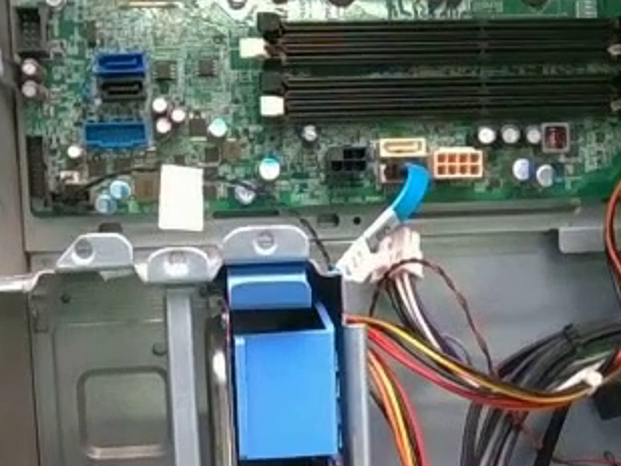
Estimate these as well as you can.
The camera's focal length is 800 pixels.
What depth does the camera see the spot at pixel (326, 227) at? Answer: The camera is separated from the spot at pixel (326, 227) by 31.7 centimeters.
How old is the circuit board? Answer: I can't tell the board's age from the photo.
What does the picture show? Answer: It shows the inside of a computer case, with a green circuit board at the top, a blue plastic holder below it, and bundles of coloured cables on the right.
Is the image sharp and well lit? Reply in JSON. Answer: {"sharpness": "slightly soft", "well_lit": true}
